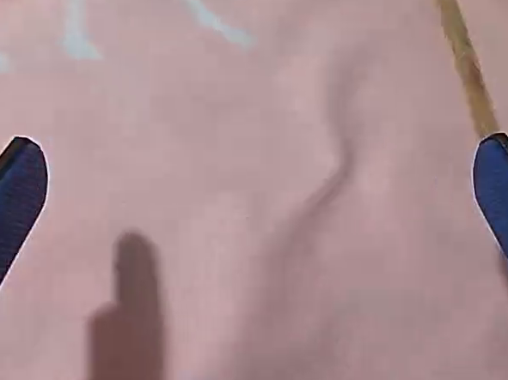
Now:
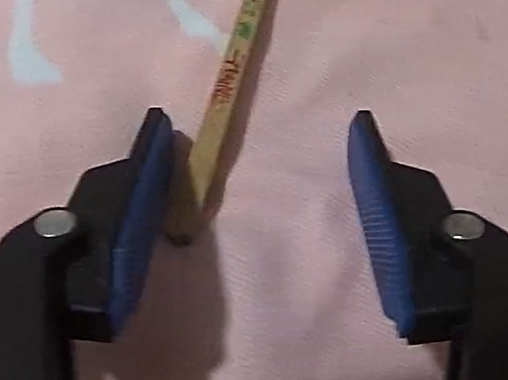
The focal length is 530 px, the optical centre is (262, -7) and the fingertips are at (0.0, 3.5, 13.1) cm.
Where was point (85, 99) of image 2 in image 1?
[121, 72]
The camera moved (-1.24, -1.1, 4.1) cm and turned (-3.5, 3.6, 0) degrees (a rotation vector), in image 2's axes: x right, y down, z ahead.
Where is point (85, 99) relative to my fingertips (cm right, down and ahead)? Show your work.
Same point in image 1: (121, 72)
Lens distortion: large, but it mostly cancels out here
With the camera's turn undone = (121, 72) rotated by (3.5, -3.6, 0) degrees = (86, 40)
Disparity in y = 40 - 99 = -59 px
Pixels from centre = 40 - (-7) = 47 px
Depth = (focal length * move down - pixels from centre * move ahead) / disparity = (530 * (-1.1) - 47 * 4.1) / (-59) = (-583 - 192.7) / (-59) = -775.7 / (-59) = 13.1 cm
Right of the camera ≈ -4.7 cm
Down from the camera ≈ 2.8 cm
From the fingertips = (right, down, depth) - fingertips = (-4.7, 2.8, 13.1) - (0.0, 3.5, 13.1) = (-4.7, -0.7, 0.0) cm
Would closing now pinch that exact spot? maybe
